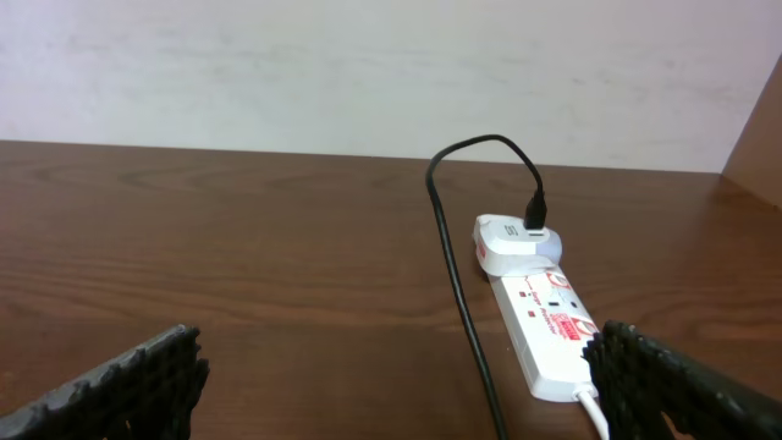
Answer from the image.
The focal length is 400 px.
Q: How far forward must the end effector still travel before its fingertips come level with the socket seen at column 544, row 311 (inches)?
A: 7.1 in.
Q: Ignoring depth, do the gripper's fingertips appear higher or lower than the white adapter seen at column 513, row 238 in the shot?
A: In the shot, the gripper's fingertips appear lower than the white adapter seen at column 513, row 238.
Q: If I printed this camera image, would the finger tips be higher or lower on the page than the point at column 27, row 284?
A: In the camera image, the finger tips appear lower than the point at column 27, row 284.
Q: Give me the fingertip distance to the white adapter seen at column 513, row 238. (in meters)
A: I'd put it at 0.269 m.
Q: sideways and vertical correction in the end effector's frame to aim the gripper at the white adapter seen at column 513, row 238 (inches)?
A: You'd move 4.2 in right and 3.4 in down.
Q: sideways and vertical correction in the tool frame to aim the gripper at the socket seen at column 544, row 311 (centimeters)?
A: The gripper should go 12.1 cm right and 12.3 cm down.
